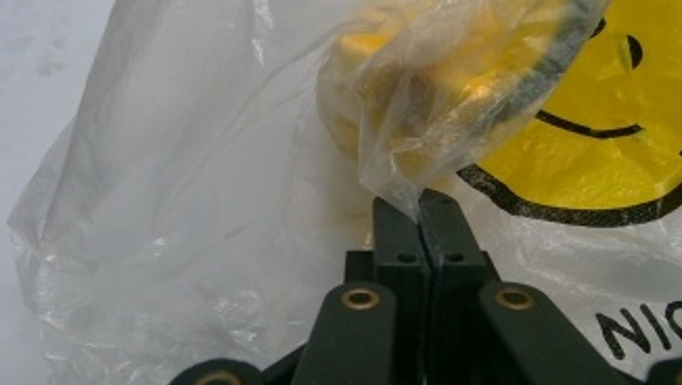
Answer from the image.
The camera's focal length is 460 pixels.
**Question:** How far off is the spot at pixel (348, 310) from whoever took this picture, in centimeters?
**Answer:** around 7 centimeters

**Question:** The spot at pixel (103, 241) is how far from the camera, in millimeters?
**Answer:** around 193 millimeters

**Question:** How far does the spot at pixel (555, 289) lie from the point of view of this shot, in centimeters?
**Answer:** around 16 centimeters

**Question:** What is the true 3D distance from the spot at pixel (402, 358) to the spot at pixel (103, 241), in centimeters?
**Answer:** around 16 centimeters

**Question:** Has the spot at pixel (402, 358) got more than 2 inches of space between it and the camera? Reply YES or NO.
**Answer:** YES

